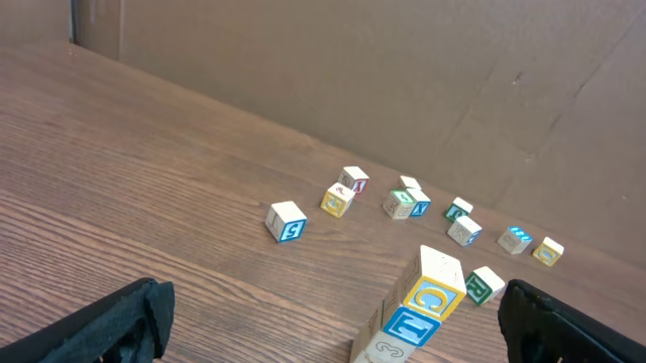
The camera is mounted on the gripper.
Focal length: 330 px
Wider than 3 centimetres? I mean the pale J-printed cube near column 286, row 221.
Yes
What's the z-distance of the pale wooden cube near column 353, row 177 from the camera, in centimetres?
47.6 centimetres
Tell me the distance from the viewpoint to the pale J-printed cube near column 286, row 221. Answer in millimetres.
338 millimetres
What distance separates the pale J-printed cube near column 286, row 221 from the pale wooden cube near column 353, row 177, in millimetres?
167 millimetres
